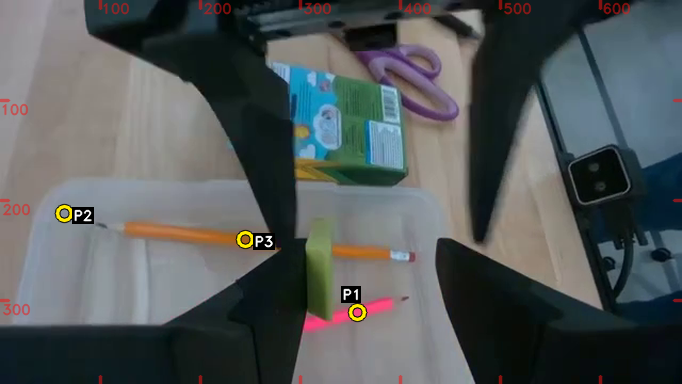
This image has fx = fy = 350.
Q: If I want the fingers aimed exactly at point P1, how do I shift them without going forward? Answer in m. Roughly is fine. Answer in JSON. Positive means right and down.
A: {"right_m": 0.00, "down_m": 0.08}
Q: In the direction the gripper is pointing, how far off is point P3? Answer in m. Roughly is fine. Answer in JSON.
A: {"value_m": 0.09}
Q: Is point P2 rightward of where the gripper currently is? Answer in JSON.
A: {"value": false}
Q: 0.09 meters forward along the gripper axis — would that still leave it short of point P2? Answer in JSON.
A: {"value": false}
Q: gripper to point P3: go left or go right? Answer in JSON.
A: {"value": "left"}
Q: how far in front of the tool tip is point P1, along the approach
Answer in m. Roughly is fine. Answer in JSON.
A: {"value_m": 0.08}
